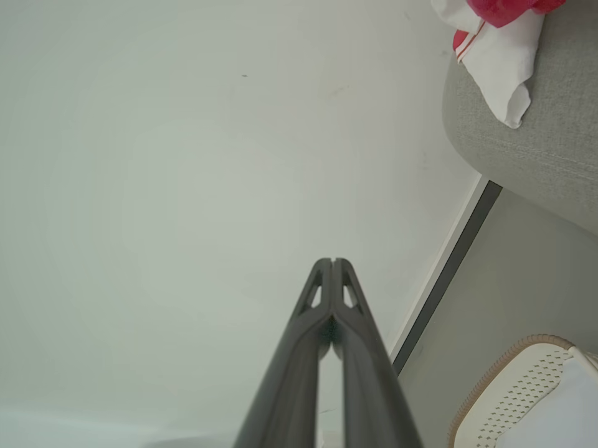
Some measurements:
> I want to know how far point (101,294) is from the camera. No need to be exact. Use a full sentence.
From the lens, point (101,294) is about 30 in away.
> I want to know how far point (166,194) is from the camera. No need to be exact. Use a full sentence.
From the lens, point (166,194) is about 26 in away.
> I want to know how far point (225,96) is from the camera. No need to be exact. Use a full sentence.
From the lens, point (225,96) is about 23 in away.
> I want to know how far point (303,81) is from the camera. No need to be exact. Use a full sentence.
From the lens, point (303,81) is about 23 in away.
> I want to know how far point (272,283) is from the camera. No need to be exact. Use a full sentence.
From the lens, point (272,283) is about 29 in away.
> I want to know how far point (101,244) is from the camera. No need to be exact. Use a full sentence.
From the lens, point (101,244) is about 28 in away.
